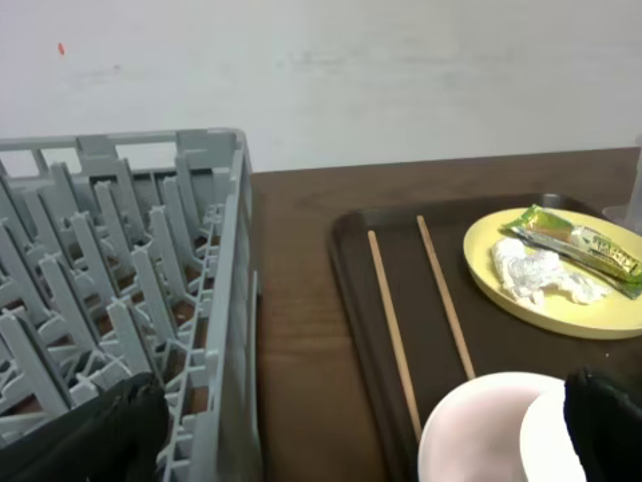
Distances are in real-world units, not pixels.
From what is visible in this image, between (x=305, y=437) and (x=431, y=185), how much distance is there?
378 mm

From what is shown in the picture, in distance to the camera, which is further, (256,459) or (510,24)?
(510,24)

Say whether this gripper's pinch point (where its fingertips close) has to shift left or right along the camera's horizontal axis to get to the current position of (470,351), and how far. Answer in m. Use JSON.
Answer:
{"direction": "right", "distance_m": 0.102}

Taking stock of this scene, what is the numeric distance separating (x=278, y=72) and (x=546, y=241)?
37.6 centimetres

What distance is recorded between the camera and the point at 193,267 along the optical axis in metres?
0.420

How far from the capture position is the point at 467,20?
537 millimetres

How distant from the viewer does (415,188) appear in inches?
21.50

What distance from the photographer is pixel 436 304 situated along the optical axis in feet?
1.165

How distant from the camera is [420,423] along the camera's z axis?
0.262 m

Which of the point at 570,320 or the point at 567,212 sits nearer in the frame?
the point at 570,320

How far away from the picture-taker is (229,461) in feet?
0.572

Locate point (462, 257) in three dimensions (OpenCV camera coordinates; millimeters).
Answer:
(137, 16, 410)

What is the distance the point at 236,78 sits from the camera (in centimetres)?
55.5

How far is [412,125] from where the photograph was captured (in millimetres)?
602

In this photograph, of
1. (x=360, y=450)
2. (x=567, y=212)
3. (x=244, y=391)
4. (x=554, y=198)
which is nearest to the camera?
(x=244, y=391)

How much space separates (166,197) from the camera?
0.442 metres

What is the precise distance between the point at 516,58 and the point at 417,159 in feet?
0.620

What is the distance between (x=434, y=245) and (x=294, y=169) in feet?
0.852

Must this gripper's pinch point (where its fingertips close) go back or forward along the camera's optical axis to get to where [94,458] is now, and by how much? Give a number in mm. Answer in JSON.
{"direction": "back", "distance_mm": 18}

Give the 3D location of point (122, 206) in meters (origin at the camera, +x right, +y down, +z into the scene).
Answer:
(-0.200, -0.035, 0.458)

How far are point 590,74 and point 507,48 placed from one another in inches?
5.41

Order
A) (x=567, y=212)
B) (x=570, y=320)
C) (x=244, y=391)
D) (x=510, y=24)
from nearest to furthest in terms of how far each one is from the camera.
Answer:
(x=244, y=391), (x=570, y=320), (x=567, y=212), (x=510, y=24)

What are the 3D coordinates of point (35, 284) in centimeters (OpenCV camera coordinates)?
(-22.1, 3.4, 35.7)

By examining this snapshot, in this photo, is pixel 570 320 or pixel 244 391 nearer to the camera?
pixel 244 391

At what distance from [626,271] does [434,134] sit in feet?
1.075

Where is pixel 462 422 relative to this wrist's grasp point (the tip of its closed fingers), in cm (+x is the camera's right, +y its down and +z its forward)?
(6.8, 6.4, 13.2)

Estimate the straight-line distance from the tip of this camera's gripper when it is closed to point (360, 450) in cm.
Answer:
18.2
